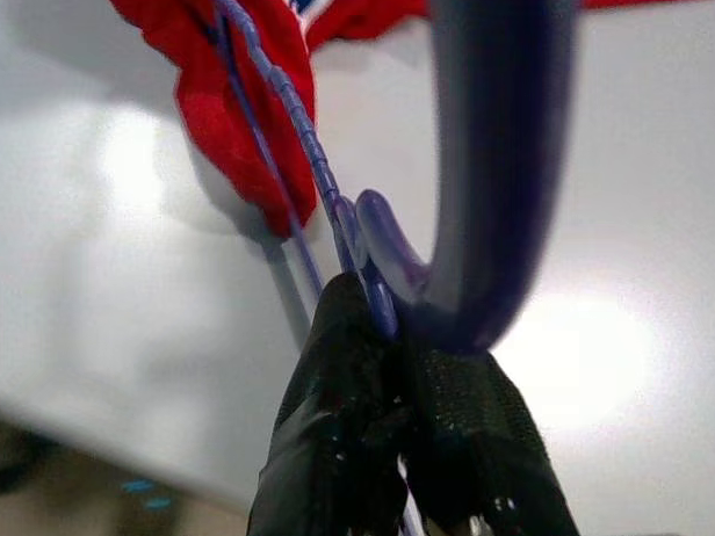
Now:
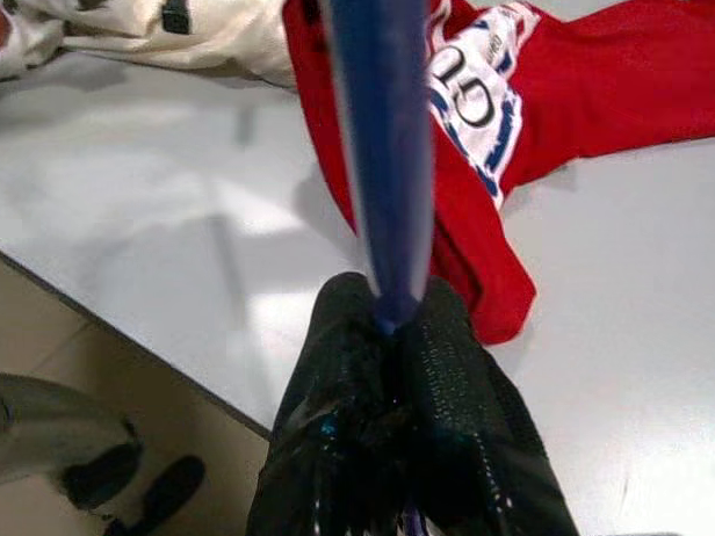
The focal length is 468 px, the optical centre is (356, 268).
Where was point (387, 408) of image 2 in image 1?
on the gripper
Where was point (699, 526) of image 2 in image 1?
[575, 459]
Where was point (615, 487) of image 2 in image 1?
hidden
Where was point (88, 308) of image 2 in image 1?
out of view
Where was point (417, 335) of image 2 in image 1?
on the gripper
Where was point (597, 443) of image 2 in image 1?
hidden
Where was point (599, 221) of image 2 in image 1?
hidden
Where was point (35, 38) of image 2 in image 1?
out of view
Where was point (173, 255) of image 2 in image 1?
out of view
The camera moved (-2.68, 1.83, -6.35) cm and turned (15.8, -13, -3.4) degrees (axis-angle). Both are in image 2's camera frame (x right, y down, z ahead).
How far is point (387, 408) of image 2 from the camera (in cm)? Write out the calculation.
Same point in image 1: it moves with the camera, so can't triangulate
Depth by eye ≈ 6.3 cm
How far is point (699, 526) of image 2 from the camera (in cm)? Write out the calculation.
Same point in image 1: (575, 459)
Lens distortion: small
Without the rotation = (575, 459) rotated by (-15.8, 13, 3.4) degrees = (766, 710)
Disparity in y = 710 - 526 = 184 px
Pixels from centre = 710 - 268 = 442 px
Depth = (focal length · move down - pixels from centre · move ahead) / disparity = (468 · 1.83 - 442 · (-6.35)) / 184 = (856.44 - (-2806.7)) / 184 = 3663.14 / 184 = 19.9 cm
